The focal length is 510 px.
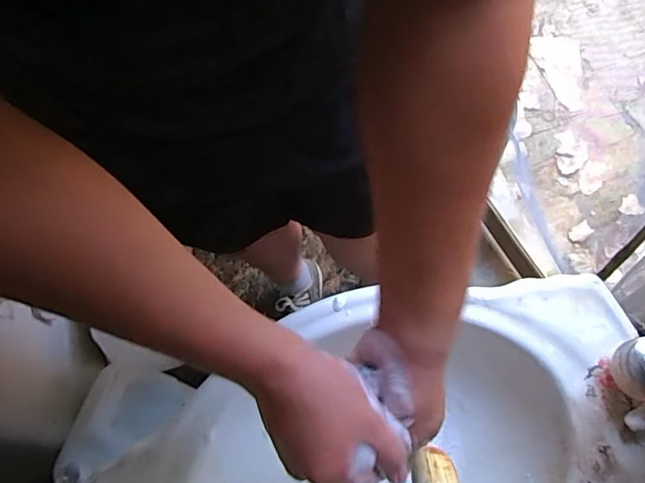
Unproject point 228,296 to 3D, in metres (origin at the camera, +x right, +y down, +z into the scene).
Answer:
(-0.063, 0.040, 0.370)

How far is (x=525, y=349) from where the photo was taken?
1.667 ft

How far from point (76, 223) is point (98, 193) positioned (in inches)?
1.01

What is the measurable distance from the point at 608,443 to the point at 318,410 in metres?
0.30

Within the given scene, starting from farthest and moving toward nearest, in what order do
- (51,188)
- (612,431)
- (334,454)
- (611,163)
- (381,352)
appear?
1. (611,163)
2. (612,431)
3. (381,352)
4. (334,454)
5. (51,188)

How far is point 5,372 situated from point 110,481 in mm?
479

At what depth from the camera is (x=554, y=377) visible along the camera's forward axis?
1.594 feet

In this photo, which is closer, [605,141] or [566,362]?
[566,362]

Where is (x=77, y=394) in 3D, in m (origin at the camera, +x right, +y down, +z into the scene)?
(-0.453, 0.292, 1.033)

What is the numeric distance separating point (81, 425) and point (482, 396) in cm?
72.0

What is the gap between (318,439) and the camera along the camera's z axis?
1.157 feet

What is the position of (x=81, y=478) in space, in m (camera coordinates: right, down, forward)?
(-0.373, 0.378, 0.859)

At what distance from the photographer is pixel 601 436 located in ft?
1.49

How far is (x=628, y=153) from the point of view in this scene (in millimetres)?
1369

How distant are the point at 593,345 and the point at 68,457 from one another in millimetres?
831

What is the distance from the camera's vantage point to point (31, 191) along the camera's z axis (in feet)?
1.00

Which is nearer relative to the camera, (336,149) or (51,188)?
(51,188)

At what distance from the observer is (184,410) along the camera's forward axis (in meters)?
0.53

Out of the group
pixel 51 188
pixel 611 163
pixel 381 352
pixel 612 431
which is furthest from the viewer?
pixel 611 163

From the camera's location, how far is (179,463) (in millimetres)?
513

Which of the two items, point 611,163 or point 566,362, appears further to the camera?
point 611,163

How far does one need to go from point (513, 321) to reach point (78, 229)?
40.0cm

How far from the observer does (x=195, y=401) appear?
52.7 centimetres
